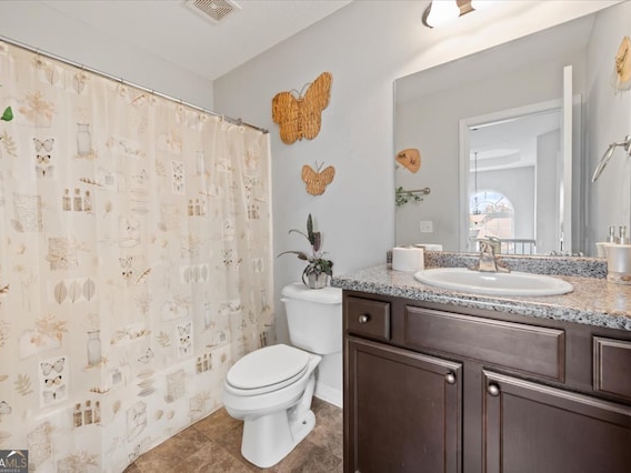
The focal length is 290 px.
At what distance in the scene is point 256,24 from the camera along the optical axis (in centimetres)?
183

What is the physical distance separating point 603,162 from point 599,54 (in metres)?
0.41

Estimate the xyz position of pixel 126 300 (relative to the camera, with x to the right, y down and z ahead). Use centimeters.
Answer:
(-92, 31, 141)

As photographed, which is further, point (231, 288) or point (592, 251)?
point (231, 288)

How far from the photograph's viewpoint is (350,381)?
1151 mm

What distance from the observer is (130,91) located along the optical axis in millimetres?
1436

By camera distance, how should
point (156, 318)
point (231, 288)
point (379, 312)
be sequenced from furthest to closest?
1. point (231, 288)
2. point (156, 318)
3. point (379, 312)

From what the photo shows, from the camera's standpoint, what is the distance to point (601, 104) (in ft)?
3.60

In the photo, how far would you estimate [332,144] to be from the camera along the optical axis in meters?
1.78

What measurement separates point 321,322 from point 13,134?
1561 mm

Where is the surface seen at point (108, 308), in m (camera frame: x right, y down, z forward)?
(-0.96, 0.33, 1.34)

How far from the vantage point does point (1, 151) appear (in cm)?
108

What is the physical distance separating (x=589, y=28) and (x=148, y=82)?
8.10ft

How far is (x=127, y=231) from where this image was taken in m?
1.41

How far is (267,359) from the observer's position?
1.52 meters

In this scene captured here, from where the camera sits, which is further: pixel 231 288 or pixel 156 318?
pixel 231 288

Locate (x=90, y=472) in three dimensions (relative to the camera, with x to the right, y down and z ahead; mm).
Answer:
(-983, 1031, 1263)

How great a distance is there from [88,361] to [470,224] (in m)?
1.85

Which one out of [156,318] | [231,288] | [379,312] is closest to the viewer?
[379,312]

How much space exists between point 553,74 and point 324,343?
1.61 meters

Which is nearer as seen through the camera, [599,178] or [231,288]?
[599,178]

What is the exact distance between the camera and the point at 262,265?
208 centimetres

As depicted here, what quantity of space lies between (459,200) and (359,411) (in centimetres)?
105
